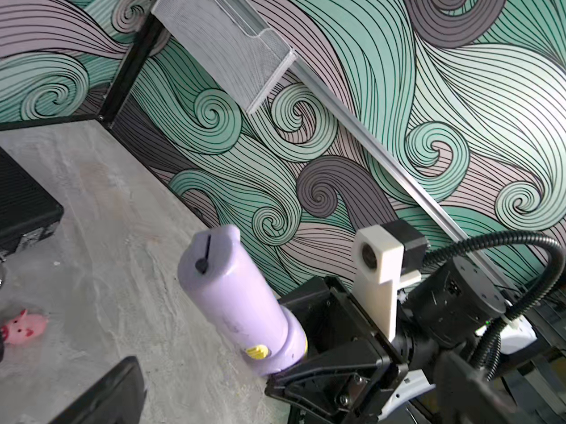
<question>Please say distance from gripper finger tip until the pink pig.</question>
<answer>I'd put it at 16 in.</answer>
